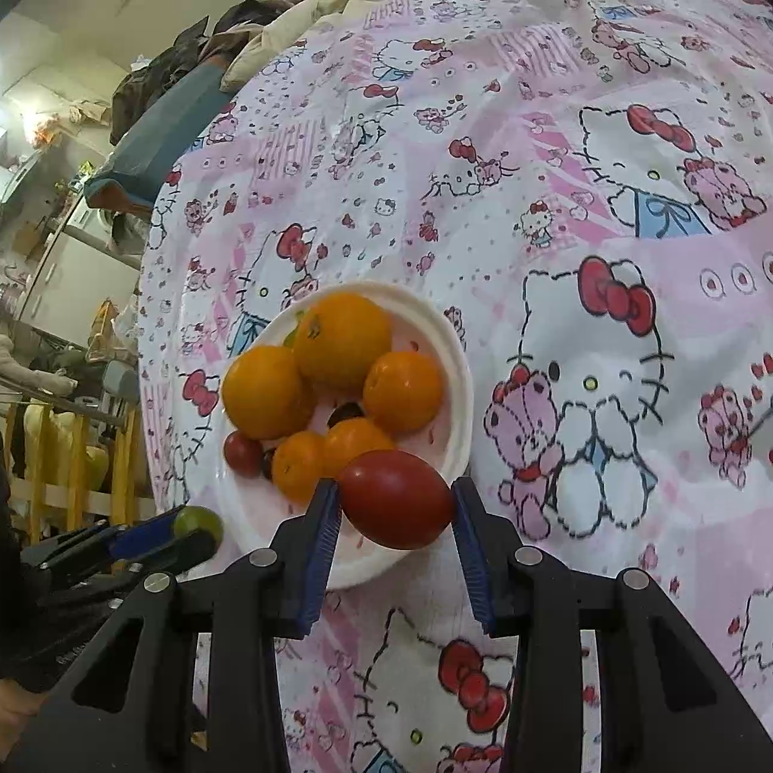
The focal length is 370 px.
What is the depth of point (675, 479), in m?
0.128
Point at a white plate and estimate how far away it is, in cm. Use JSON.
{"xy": [253, 508], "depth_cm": 23.6}
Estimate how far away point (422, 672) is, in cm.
16.0
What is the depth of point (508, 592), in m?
0.070
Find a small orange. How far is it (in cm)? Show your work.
Pixel: (349, 439)
Opposite edges: (325, 456), (379, 428)
Apparent size = sqrt((379 - 325)^2 + (456 - 428)^2) = 61 px
Actual size: about 3.3 cm
Depth = focal length * actual size / apparent size = 370 * 3.3 / 61 = 20.0 cm
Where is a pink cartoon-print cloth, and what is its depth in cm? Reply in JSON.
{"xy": [640, 205], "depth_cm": 15.7}
